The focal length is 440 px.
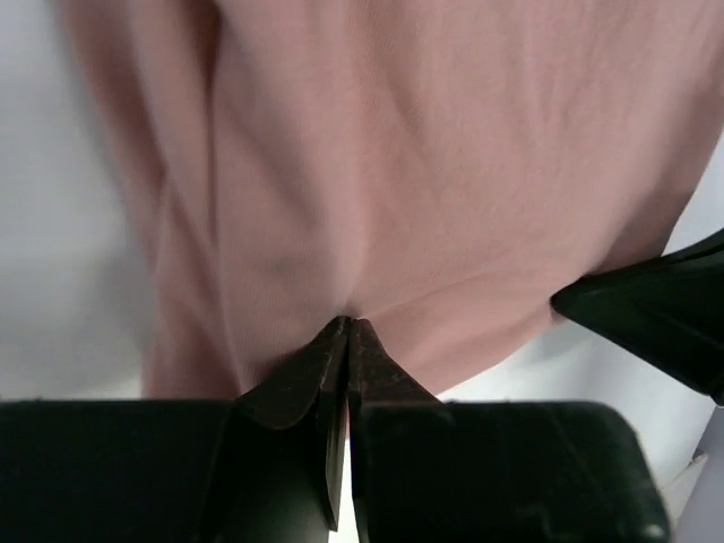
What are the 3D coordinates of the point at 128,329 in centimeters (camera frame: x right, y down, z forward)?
(-6.7, 1.5, 12.5)

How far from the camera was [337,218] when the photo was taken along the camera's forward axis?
0.139 meters

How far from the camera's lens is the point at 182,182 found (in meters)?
0.117

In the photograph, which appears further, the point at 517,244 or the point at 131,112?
the point at 517,244

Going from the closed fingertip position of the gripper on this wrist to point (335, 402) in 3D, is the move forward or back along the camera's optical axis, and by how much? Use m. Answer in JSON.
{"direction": "back", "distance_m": 0.054}

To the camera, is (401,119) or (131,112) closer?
(131,112)

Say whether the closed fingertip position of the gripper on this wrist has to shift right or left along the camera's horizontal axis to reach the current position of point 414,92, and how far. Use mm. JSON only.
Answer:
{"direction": "right", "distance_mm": 22}

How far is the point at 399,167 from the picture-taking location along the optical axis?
155mm

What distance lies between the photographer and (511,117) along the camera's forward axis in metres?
0.170

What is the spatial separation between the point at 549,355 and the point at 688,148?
0.137 m

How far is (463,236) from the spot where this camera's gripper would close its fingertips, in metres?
0.061

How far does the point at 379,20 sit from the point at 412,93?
2.4cm

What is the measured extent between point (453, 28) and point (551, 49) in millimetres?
51

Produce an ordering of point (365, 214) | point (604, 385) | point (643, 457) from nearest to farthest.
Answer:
point (643, 457)
point (365, 214)
point (604, 385)

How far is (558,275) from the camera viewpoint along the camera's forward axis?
0.224 metres

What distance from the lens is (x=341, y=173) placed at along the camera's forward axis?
0.137m

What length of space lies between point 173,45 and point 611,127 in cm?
18.7

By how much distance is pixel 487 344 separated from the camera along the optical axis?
0.221 metres

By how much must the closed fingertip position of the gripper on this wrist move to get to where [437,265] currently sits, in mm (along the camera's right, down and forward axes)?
(34, -20, 25)

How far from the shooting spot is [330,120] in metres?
0.130

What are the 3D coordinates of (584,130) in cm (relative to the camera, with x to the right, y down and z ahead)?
(9.6, -6.4, 19.5)

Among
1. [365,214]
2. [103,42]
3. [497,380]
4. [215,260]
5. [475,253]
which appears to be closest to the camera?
[103,42]

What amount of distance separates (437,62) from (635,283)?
0.152 m

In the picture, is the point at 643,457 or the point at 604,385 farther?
the point at 604,385

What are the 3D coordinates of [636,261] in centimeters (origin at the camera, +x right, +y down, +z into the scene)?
(14.9, -0.8, 24.3)

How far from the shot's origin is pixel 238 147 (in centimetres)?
12.1

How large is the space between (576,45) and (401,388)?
0.162 metres
